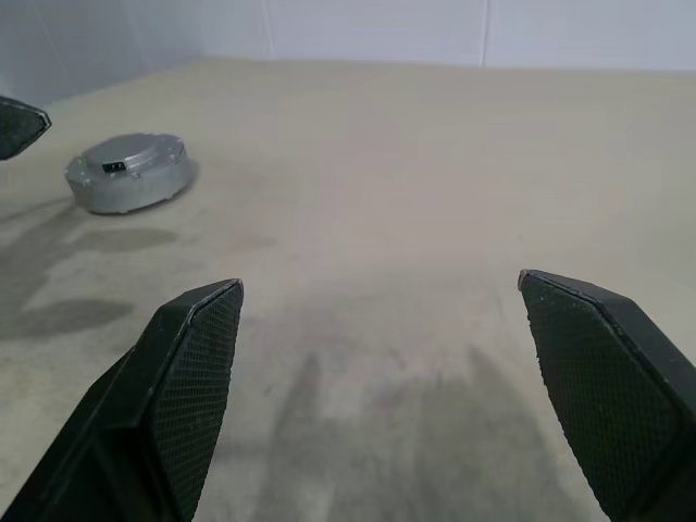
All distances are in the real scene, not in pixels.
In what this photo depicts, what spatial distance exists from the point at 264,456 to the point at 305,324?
2.66 inches

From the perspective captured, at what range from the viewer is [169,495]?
0.06m

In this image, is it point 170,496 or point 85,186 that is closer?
point 170,496

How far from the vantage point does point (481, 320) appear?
0.20 metres

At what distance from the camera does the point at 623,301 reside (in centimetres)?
7.4

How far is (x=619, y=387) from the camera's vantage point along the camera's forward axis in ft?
0.22

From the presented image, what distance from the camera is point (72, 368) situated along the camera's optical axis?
0.682ft

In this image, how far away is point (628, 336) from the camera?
0.07 m

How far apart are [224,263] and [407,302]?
114 millimetres

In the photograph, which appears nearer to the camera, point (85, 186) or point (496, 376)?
point (496, 376)

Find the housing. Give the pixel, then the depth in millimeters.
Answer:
(129, 179), 316 millimeters

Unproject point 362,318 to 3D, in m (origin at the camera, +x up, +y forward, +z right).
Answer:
(-0.029, 0.210, 0.010)

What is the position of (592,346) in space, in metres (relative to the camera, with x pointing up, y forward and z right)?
(-0.015, 0.074, 0.044)

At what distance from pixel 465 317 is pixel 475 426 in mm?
57

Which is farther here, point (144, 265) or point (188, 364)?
point (144, 265)

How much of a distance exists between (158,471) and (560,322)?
7.6 cm

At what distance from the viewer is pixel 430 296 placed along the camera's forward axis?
21.5 cm

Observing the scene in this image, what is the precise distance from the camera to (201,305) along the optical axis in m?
0.08
